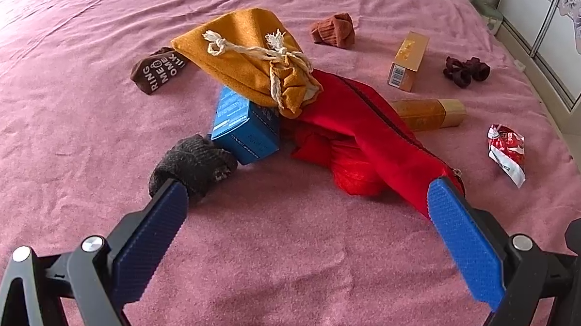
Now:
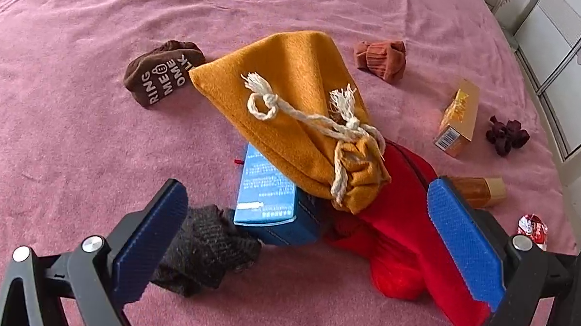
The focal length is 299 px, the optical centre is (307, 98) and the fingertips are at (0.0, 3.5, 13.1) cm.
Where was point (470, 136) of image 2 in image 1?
[416, 68]
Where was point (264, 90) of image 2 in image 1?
[215, 37]
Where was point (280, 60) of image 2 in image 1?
[230, 26]
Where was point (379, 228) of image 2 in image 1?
[320, 123]
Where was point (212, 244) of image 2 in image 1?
[194, 151]
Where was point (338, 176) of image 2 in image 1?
[272, 81]
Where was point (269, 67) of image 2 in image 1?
[222, 30]
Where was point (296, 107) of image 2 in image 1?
[239, 45]
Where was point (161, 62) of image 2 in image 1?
[156, 59]
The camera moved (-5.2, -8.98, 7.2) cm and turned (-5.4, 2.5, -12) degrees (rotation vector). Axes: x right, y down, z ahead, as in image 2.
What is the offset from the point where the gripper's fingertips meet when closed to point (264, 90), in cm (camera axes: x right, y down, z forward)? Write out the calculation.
In image 1: (215, 37)
Lens distortion: small
Corrected for the turn = (215, 37) rotated by (5.4, -2.5, 12) degrees = (216, -14)
Parallax in y = -14 − 90 = -104 px
Pixels from centre = -14 − 98 = -112 px
Depth = (focal length × move down − pixels from centre × move ahead) ÷ parallax = (299 × (-8.98) − (-112) × 7.2) ÷ (-104) = (-2685.02 − (-806.4)) ÷ (-104) = -1878.62 ÷ (-104) = 18.1 cm
Right of the camera = (x − centre x) × depth ÷ focal length = (264 − 307) × 18.1 ÷ 299 = -2.6 cm
Down from the camera = (y − centre y) × depth ÷ focal length = (90 − 98) × 18.1 ÷ 299 = -0.5 cm
Offset = (right, down, depth) − fingertips = (-2.6, -0.5, 18.1) − (0.0, 3.5, 13.1) = (-2.6, -4.0, 5.0) cm
Between the fingers? no
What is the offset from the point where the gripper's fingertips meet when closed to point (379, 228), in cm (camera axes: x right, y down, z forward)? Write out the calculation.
In image 1: (320, 123)
Lens distortion: too large to triangulate
Estimated depth ≈ 18.4 cm
Right of the camera ≈ 4.9 cm
Down from the camera ≈ 8.8 cm
Offset = (right, down, depth) − fingertips = (4.9, 8.8, 18.4) − (0.0, 3.5, 13.1) = (4.9, 5.3, 5.3) cm
Between the fingers? no
